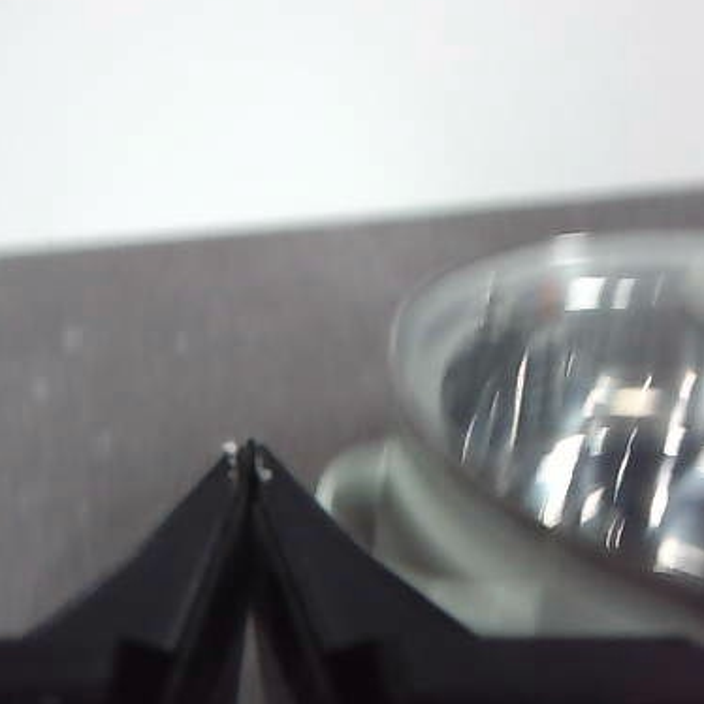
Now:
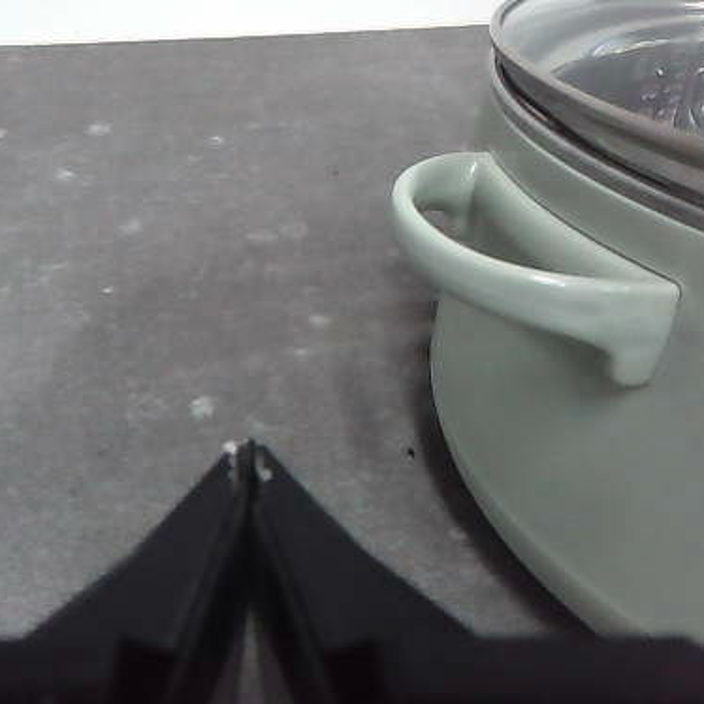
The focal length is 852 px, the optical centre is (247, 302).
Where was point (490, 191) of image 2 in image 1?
[398, 483]
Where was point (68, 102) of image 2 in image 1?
[44, 311]
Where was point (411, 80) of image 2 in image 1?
[357, 275]
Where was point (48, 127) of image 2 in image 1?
[25, 339]
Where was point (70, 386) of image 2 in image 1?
hidden
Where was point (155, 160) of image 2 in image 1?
[125, 371]
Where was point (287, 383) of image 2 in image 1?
hidden
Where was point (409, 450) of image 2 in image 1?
hidden
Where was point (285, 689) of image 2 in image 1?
on the gripper
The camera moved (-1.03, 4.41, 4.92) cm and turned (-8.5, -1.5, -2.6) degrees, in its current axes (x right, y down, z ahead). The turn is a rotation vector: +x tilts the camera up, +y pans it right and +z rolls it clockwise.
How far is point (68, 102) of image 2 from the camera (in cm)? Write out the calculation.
Match in image 1: (44, 311)
Lens distortion: small
With the camera's turn undone = (44, 311) rotated by (8.5, 1.5, 2.6) degrees = (68, 175)
Disparity in y = 175 - 102 = 73 px
Pixels from centre = 175 - 302 = -127 px
Depth = (focal length * move down - pixels from centre * move ahead) / disparity = (852 * 4.41 - (-127) * 4.92) / 73 = (3757.32 - (-624.84)) / 73 = 4382.16 / 73 = 60.0 cm
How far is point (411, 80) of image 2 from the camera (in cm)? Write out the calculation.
Match in image 1: (357, 275)
Lens distortion: small
With the camera's turn undone = (357, 275) rotated by (8.5, 1.5, 2.6) degrees = (386, 152)
Disparity in y = 152 - 80 = 72 px
Pixels from centre = 152 - 302 = -150 px
Depth = (focal length * move down - pixels from centre * move ahead) / disparity = (852 * 4.41 - (-150) * 4.92) / 72 = (3757.32 - (-738)) / 72 = 4495.32 / 72 = 62.4 cm
